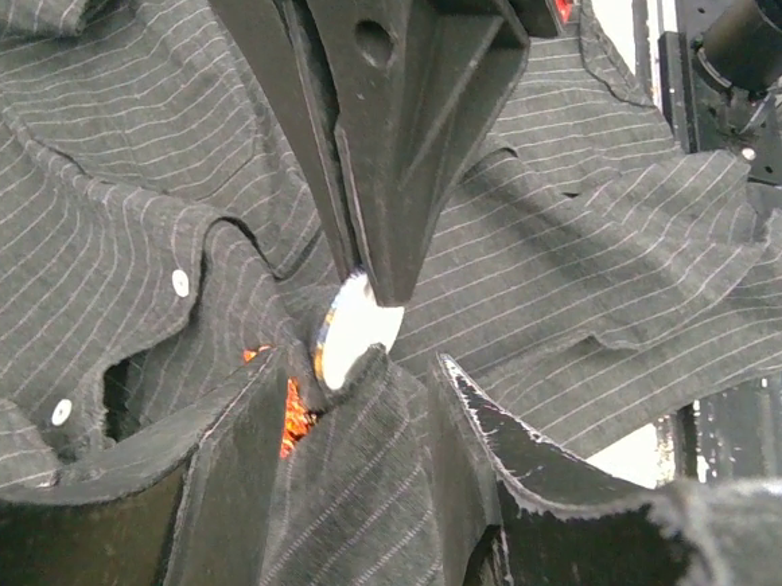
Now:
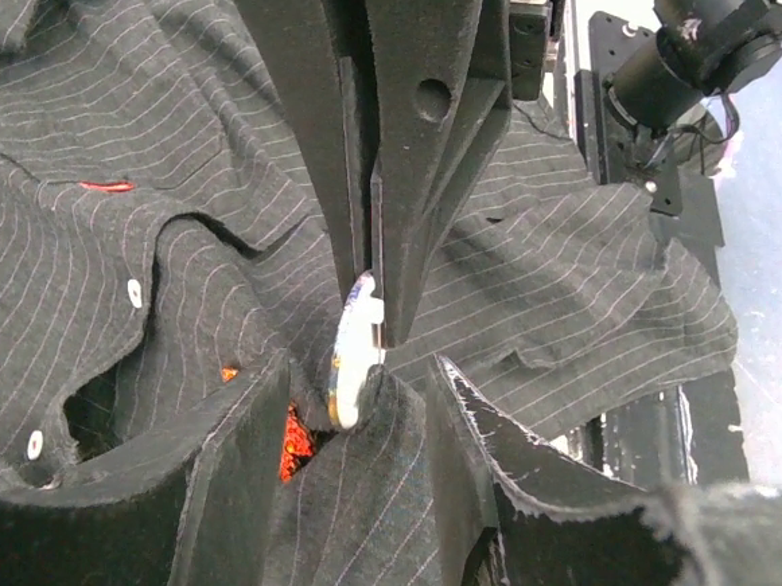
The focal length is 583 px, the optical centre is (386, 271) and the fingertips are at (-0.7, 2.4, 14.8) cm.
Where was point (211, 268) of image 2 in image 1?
[246, 258]
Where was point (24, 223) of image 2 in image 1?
[74, 210]
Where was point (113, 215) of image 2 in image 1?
[164, 212]
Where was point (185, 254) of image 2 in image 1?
[225, 246]
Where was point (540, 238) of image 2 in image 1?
[622, 212]
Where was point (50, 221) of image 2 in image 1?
[98, 212]
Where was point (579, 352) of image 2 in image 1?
[668, 334]
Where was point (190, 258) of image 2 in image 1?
[229, 249]
